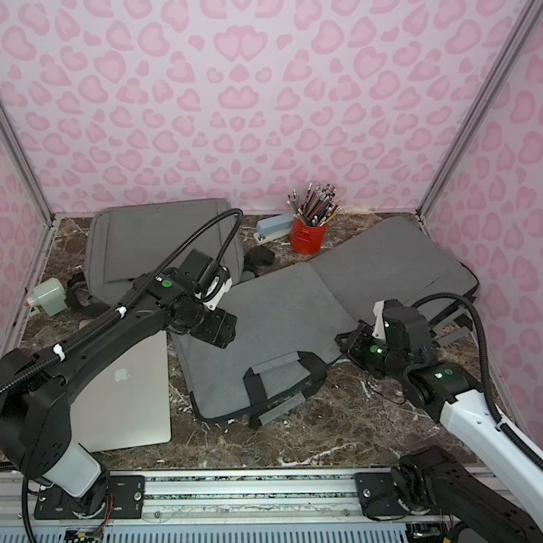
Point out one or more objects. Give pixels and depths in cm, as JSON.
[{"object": "bundle of coloured pencils", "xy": [319, 205], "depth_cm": 104.5}, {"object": "pale green tape dispenser", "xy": [49, 294], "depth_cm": 96.1}, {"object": "red pencil cup", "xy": [306, 240], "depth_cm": 108.4}]
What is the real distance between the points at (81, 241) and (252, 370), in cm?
65.1
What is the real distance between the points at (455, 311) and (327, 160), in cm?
51.4
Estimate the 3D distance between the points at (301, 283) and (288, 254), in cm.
16.2
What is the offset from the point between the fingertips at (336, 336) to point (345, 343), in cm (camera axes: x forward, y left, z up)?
-9.5, 1.2, 0.7
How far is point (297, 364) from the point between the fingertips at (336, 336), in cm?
10.1
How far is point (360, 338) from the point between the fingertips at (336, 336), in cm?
10.6
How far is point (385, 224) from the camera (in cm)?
119.2
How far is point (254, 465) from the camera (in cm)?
78.9
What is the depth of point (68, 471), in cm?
56.3
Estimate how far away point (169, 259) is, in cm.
61.2
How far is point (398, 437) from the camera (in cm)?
82.1
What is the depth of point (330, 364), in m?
0.810
